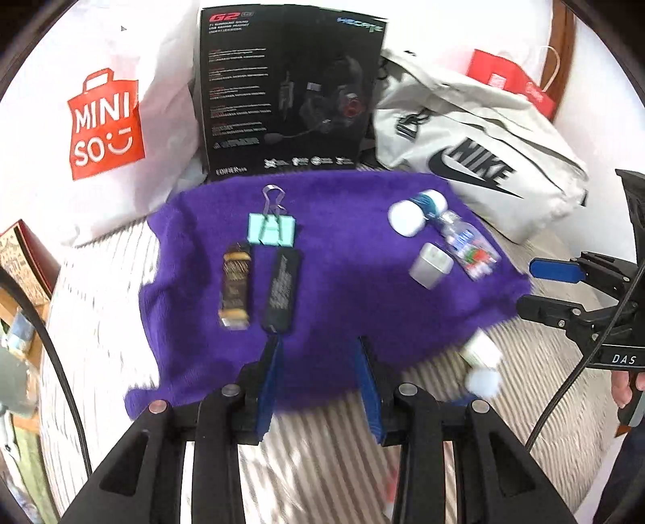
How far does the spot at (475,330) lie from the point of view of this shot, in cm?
19.3 cm

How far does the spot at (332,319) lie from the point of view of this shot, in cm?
19.2 cm

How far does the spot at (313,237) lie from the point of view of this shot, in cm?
24.1 cm

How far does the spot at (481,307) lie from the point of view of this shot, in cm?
21.3 cm

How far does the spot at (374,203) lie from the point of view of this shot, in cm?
28.3 cm

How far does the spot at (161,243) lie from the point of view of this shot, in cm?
18.4 cm

